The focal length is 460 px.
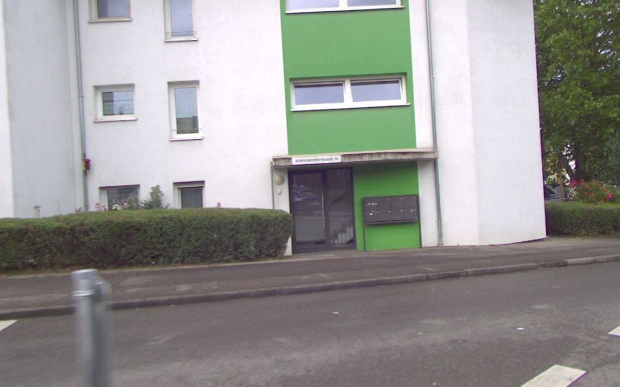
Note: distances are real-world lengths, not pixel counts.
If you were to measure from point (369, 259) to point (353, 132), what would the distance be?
413 centimetres

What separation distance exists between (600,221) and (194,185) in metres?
13.8

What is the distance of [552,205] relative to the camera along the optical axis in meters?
16.5

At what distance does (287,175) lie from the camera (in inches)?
514

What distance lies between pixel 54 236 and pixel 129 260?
5.12 ft

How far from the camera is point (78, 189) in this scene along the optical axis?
41.5ft

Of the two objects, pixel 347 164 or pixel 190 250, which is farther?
pixel 347 164

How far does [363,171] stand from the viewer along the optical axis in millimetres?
13186

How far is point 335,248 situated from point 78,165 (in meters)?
7.61

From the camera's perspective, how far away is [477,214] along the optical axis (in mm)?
13491

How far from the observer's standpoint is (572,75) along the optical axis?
2611cm

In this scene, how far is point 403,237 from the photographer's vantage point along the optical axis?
43.6ft

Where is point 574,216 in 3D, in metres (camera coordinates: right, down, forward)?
(8.77, 0.71, 15.67)

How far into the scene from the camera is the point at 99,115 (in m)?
12.9

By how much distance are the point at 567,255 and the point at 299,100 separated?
907cm

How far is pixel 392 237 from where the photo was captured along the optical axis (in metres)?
13.3

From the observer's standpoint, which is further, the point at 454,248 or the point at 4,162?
the point at 454,248

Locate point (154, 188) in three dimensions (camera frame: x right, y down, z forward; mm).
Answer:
(-4230, -123, 12350)

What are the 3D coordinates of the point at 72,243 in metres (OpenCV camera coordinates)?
(-4.88, 0.98, 9.23)

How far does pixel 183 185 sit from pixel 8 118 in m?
4.67

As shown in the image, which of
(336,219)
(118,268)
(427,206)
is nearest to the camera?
(118,268)

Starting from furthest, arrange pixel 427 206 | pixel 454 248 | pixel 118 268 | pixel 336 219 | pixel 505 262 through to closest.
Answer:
pixel 336 219 > pixel 427 206 > pixel 454 248 > pixel 505 262 > pixel 118 268
